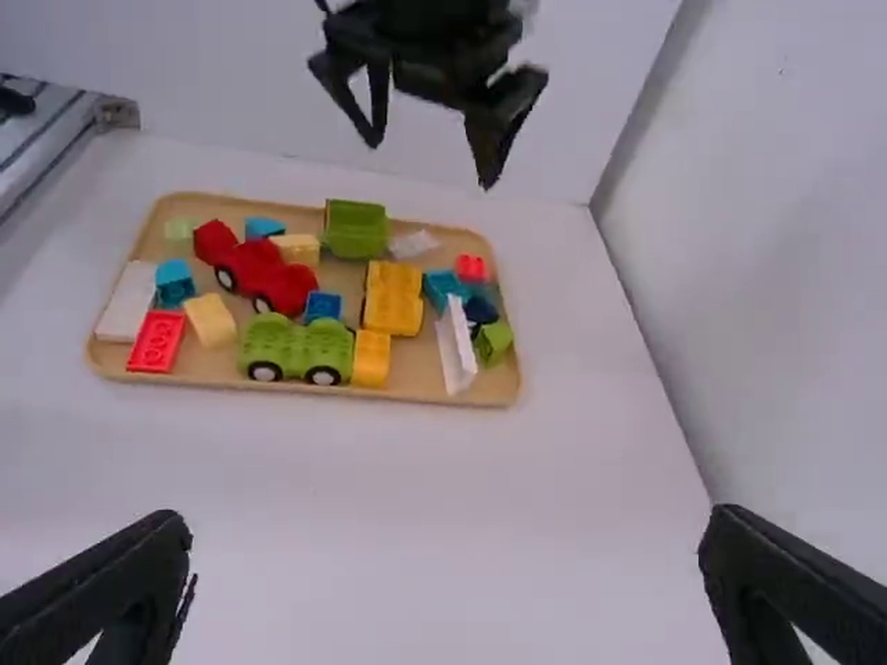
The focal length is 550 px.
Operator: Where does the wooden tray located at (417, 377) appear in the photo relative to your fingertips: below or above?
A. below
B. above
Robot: B
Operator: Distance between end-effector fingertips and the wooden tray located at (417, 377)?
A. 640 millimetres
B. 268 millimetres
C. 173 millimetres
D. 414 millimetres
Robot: D
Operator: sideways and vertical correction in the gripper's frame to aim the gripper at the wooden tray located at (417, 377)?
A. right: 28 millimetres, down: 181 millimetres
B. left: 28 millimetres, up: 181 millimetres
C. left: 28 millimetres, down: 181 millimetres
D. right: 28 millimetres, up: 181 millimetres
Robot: C
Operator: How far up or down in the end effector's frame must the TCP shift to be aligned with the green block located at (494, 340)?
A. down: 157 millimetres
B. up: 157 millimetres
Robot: A
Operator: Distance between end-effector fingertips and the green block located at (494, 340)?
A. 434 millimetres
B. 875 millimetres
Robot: A
